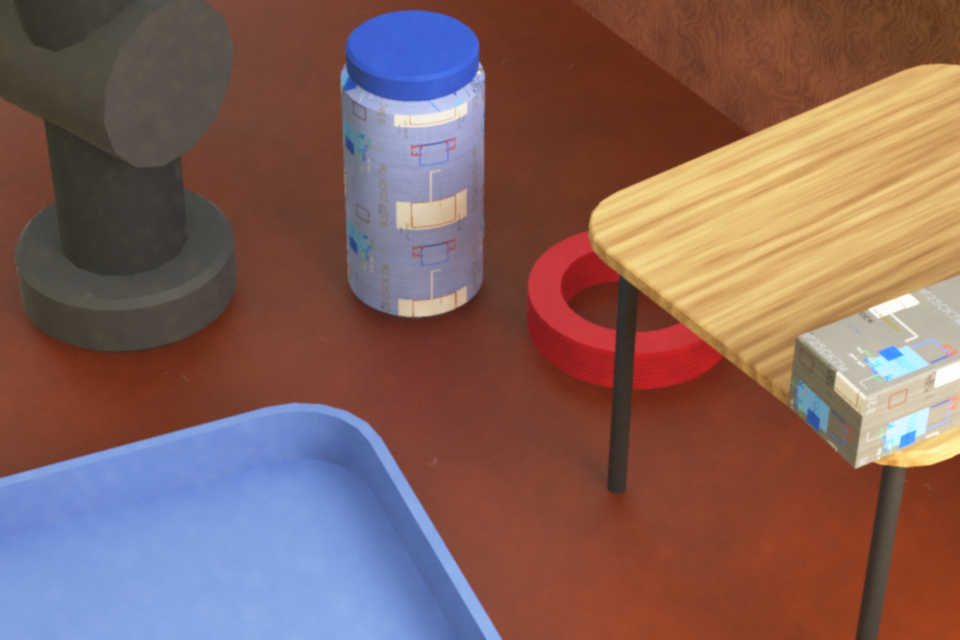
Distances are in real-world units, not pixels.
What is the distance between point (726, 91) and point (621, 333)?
50.3cm

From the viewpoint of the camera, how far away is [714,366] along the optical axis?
1.158 m

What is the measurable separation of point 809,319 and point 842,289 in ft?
0.087

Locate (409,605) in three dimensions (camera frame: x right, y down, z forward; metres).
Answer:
(-0.032, 0.131, 1.016)

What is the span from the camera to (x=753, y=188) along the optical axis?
100.3 cm

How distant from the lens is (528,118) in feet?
4.410

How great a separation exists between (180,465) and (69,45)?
0.210 meters

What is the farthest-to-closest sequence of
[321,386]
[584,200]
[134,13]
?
[584,200] > [321,386] > [134,13]

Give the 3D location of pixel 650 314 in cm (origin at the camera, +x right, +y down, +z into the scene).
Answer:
(9.2, -0.3, 119.3)

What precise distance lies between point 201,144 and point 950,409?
0.591 m

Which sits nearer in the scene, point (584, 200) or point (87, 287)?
point (87, 287)

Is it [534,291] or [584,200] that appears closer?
[534,291]

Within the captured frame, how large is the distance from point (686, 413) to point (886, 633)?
173mm

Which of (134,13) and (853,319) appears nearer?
(853,319)

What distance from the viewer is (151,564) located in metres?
1.036

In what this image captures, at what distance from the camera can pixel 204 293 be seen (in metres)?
1.163

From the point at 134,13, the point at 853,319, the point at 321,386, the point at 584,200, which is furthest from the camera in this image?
the point at 584,200

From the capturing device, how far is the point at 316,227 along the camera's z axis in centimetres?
125.4

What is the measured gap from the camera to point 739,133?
133.2 centimetres

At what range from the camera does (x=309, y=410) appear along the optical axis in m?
1.076

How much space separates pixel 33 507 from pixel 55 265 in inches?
6.60

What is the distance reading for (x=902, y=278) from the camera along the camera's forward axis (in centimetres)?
95.1

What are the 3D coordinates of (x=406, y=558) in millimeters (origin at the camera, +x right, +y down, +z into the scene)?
(-35, 112, 1040)
